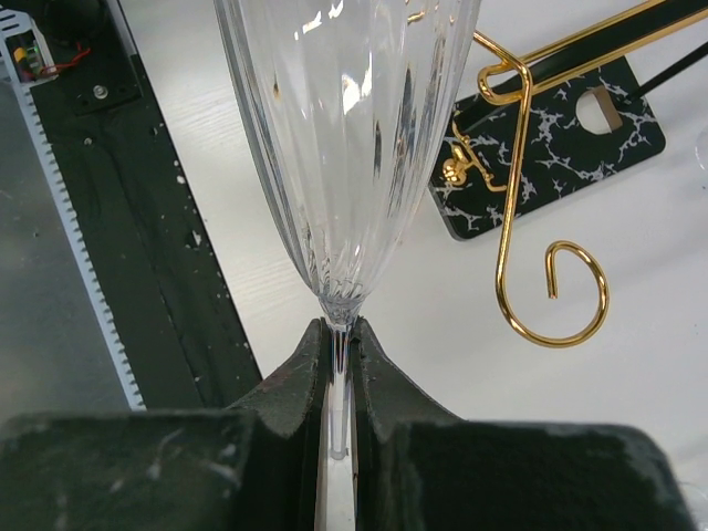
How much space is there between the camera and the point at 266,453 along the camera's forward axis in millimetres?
33

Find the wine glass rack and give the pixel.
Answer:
(503, 221)

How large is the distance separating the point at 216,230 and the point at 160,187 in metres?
0.072

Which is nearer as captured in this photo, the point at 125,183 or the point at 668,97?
the point at 125,183

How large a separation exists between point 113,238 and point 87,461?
1.525 ft

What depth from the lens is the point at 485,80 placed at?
198 mm

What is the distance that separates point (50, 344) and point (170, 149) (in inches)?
9.03

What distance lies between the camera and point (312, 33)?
9.6 cm

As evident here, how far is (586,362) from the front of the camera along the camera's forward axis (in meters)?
0.466

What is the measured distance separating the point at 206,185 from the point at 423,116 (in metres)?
0.390

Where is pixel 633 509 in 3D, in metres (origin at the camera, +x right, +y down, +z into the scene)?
(0.020, 0.017, 0.030)

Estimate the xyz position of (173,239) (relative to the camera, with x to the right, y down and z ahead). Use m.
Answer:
(-0.185, -0.030, 0.443)

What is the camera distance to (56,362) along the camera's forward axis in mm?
425

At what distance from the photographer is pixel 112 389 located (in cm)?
42.6

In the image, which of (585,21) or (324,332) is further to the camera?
(585,21)

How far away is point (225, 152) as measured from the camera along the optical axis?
1.496ft

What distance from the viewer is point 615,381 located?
0.466 m

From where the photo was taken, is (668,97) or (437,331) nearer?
(437,331)
